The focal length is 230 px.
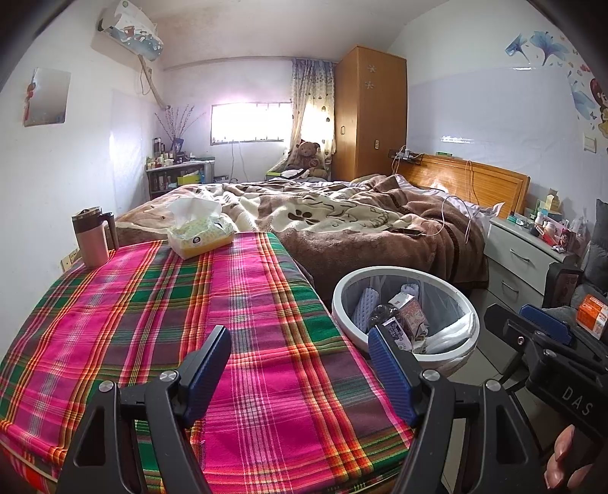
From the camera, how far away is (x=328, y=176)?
8.585 ft

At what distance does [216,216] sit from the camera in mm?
504

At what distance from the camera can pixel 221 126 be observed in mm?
2295

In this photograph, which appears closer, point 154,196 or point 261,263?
point 261,263

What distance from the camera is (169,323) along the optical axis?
10.71 inches

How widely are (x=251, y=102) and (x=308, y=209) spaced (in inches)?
87.17

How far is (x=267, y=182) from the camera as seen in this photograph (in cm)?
170.9

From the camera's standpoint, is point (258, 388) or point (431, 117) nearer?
point (258, 388)

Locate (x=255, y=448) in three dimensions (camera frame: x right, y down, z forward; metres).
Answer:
(-0.037, 0.145, 0.143)

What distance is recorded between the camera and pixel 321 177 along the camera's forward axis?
2536 millimetres

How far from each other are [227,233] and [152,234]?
38.4cm

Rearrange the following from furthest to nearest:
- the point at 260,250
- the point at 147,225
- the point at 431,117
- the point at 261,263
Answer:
the point at 431,117 → the point at 147,225 → the point at 260,250 → the point at 261,263

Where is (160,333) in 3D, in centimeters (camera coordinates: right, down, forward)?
(-18.2, 8.6, 25.3)

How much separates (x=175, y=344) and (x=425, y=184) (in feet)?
6.417

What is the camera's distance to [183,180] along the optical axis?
2.127 meters

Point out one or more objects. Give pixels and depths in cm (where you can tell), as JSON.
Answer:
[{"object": "tissue box", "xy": [200, 234], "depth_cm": 44.3}, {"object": "bed", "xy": [342, 217], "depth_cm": 95.4}, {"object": "plaid tablecloth", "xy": [160, 304], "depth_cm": 30.5}, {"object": "purple milk carton", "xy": [397, 333]}, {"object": "red-and-white carton", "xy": [412, 314], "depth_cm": 35.5}, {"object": "white trash bin", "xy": [466, 347], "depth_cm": 23.2}]

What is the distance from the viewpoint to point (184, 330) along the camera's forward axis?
26.5 centimetres

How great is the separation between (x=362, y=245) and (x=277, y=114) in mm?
2428
